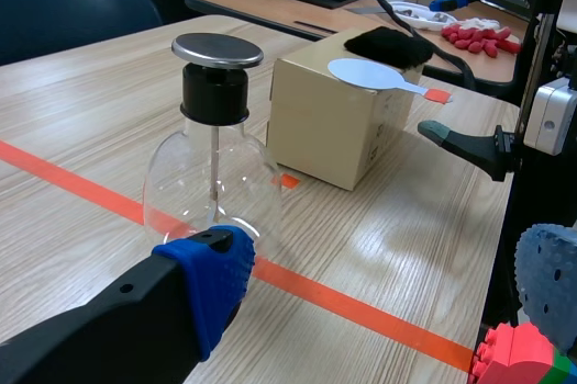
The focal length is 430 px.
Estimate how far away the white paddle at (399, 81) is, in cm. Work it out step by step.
True span ≈ 10.5 cm
Endpoints: (328, 65), (443, 91)
Span in the image = √((443 − 328)² + (91 − 65)²) = 118 px
Depth = focal length × true span ÷ span in the image = 430 × 10.5 ÷ 118 = 38.3 cm
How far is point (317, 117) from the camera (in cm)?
39.0
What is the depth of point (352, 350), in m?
0.283
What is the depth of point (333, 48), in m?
0.426
